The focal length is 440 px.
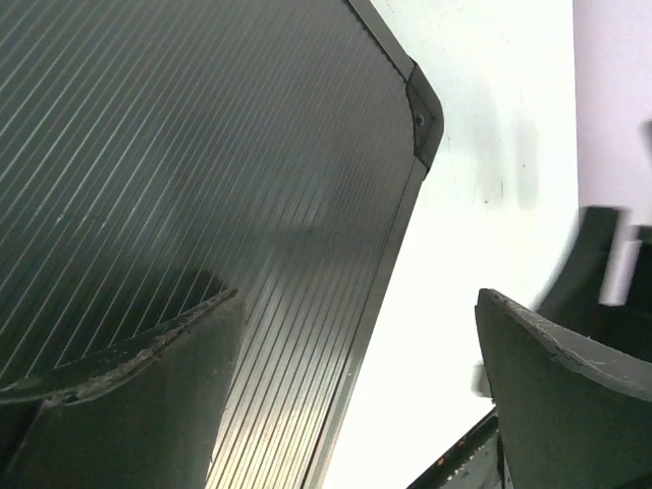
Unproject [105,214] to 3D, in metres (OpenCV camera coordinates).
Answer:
(-0.059, -0.008, 0.122)

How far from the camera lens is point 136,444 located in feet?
0.278

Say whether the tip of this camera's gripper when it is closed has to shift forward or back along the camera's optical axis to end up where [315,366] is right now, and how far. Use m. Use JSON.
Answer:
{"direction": "forward", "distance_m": 0.027}

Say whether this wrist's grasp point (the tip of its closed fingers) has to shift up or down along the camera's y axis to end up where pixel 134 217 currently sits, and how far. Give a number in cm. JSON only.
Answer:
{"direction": "up", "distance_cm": 2.6}

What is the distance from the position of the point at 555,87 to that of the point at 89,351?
28.11 inches

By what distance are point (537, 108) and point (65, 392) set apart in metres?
0.651

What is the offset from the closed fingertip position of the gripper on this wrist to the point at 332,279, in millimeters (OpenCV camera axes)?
(-7, -4, 33)

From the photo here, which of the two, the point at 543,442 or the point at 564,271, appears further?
the point at 564,271

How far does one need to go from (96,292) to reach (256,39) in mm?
99

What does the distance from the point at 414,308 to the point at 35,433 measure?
35.1 cm

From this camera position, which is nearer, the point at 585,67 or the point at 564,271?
the point at 564,271

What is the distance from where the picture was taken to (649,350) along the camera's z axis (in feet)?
0.616

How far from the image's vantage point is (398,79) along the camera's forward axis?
0.210 meters

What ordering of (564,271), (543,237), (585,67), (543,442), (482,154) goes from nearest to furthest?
1. (543,442)
2. (564,271)
3. (482,154)
4. (543,237)
5. (585,67)

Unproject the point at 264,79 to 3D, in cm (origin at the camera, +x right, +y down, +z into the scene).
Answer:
(-2.2, -5.8, 15.8)

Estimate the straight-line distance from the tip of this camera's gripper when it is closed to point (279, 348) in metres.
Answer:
0.037

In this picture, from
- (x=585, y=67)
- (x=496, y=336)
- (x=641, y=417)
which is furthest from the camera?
(x=585, y=67)

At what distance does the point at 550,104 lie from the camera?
24.44 inches

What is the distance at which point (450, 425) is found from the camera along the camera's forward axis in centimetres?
44.4

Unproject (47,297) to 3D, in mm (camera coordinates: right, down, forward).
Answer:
(-68, 13, 113)

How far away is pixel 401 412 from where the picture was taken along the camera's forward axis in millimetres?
381

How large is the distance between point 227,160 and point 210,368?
6.7cm

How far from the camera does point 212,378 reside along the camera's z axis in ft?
0.413

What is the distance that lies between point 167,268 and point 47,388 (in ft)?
0.207

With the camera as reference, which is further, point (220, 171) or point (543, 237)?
point (543, 237)

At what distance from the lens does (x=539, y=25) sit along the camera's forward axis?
1.908ft

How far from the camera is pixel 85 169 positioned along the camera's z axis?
0.389 feet
